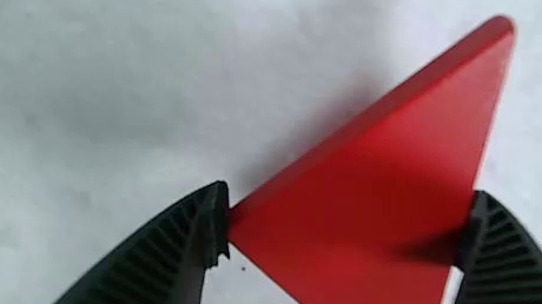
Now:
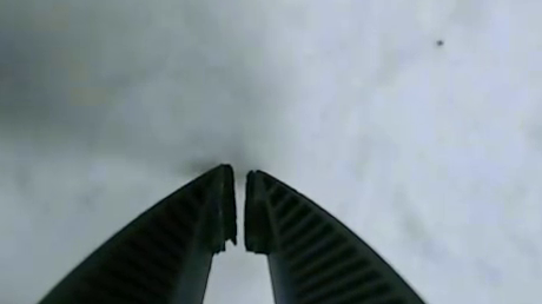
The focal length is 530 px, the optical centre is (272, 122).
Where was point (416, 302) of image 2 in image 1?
on the gripper
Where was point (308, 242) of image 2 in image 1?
on the gripper
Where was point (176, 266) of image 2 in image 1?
on the gripper
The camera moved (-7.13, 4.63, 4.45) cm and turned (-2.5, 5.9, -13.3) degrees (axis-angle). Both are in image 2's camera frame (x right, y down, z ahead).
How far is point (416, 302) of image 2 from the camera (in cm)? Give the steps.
Same point in image 1: it moves with the camera, so can't triangulate
Depth by eye: about 8.6 cm
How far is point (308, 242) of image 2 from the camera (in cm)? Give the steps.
Same point in image 1: it moves with the camera, so can't triangulate
Depth by eye: about 9.9 cm
